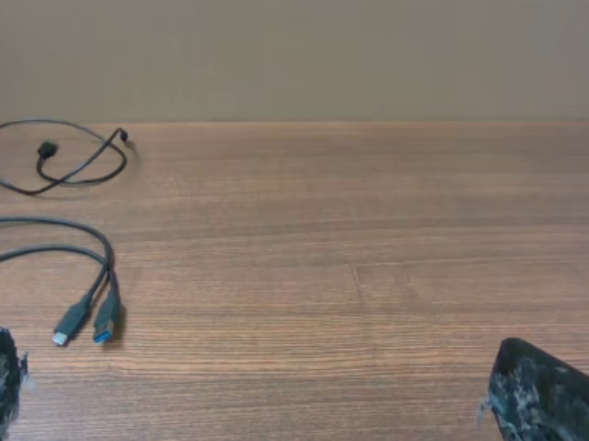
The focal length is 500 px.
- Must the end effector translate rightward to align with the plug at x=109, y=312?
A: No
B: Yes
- A
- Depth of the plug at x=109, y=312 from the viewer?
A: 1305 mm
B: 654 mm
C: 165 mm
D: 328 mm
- D
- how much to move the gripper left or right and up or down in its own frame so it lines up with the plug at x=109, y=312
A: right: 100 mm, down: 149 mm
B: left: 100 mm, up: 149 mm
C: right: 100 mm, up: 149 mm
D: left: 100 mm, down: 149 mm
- D
